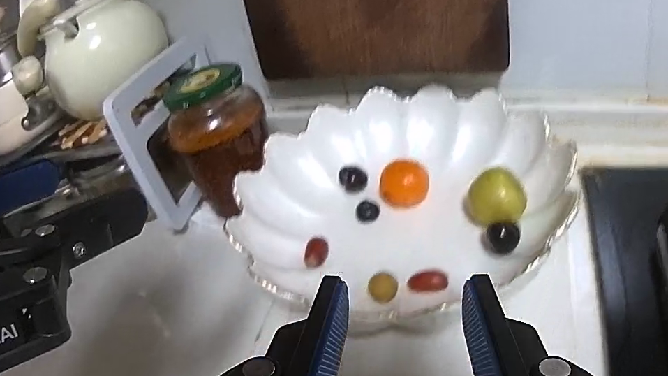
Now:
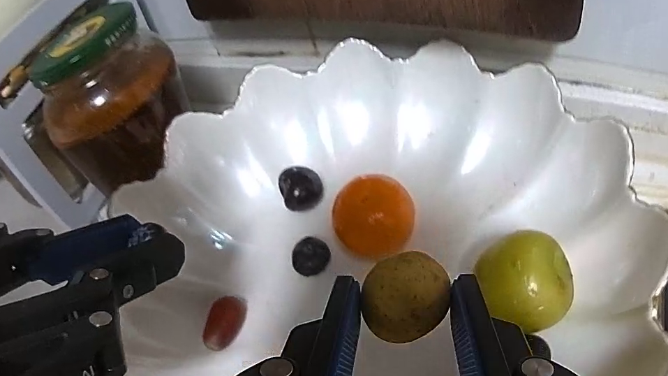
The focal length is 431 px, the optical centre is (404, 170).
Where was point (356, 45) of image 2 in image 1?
[379, 91]
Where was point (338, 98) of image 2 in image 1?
[371, 123]
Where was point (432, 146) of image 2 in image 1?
[432, 148]
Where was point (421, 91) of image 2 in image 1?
[422, 114]
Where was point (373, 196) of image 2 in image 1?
[403, 170]
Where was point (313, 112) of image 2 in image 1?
[356, 133]
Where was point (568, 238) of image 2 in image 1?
[522, 175]
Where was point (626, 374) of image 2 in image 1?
[560, 217]
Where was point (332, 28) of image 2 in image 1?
[360, 84]
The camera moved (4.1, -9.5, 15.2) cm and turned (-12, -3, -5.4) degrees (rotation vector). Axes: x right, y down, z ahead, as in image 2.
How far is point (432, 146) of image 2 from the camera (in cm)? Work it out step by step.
Same point in image 1: (432, 148)
Lens distortion: small
Corrected for the turn = (432, 148) rotated by (12, 3, 5.4) degrees = (463, 59)
Disparity in y = 59 - 146 = -87 px
Pixels from centre = 59 - 170 = -111 px
Depth = (focal length × move down - pixels from centre × move ahead) / disparity = (431 × (-9.5) - (-111) × 15.2) / (-87) = (-4094.5 - (-1687.2)) / (-87) = -2407.3 / (-87) = 27.7 cm
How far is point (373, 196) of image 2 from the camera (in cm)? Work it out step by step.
Same point in image 1: (403, 170)
Lens distortion: small
Corrected for the turn = (403, 170) rotated by (12, 3, 5.4) degrees = (430, 79)
Disparity in y = 79 - 196 = -117 px
Pixels from centre = 79 - 170 = -91 px
Depth = (focal length × move down - pixels from centre × move ahead) / disparity = (431 × (-9.5) - (-91) × 15.2) / (-117) = (-4094.5 - (-1383.2)) / (-117) = -2711.3 / (-117) = 23.2 cm
